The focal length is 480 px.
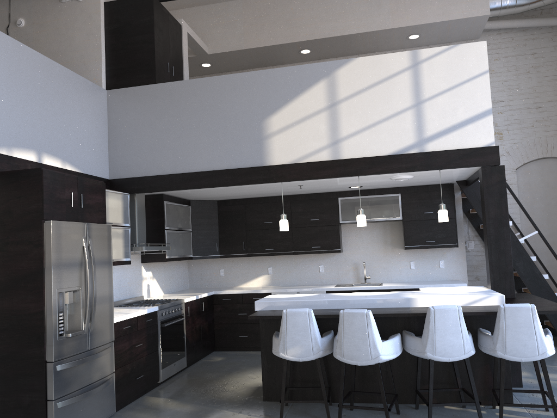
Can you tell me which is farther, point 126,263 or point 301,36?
point 301,36

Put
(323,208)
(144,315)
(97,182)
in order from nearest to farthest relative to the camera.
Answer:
1. (97,182)
2. (144,315)
3. (323,208)

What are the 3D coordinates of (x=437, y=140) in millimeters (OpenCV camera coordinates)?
(1649, -788, 5017)

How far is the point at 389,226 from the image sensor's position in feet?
24.1

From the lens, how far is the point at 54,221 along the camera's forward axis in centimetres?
379

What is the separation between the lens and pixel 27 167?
14.6ft

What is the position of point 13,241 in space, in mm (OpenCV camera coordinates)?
(-2096, 197, 3812)

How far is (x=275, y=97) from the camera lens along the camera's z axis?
5.42m

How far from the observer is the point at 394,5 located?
23.2ft

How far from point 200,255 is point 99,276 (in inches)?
121

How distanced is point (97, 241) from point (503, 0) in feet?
21.2

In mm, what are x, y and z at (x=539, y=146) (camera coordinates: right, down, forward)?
(3962, -1065, 7311)

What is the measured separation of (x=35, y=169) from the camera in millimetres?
3806

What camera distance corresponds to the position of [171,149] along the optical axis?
18.6ft

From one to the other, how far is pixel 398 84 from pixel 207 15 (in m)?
3.98

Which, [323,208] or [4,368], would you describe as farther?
[323,208]

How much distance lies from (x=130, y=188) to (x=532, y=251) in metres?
5.80

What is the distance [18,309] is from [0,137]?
4.99ft

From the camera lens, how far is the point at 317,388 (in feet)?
14.6

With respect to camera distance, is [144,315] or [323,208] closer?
[144,315]

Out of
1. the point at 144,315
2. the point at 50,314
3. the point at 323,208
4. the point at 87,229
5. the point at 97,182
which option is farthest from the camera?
the point at 323,208

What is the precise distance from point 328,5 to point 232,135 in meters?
3.17

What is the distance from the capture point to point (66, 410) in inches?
149
